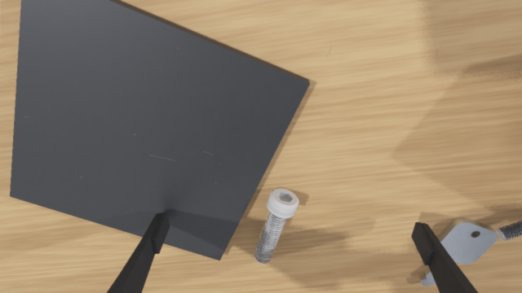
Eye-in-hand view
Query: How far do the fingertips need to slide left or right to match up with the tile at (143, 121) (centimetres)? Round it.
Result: left by 6
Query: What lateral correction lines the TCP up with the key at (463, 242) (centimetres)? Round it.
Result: right by 8
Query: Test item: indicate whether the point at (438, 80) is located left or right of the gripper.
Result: right
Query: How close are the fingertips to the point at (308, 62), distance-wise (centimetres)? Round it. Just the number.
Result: 7
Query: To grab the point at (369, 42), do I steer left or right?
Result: right
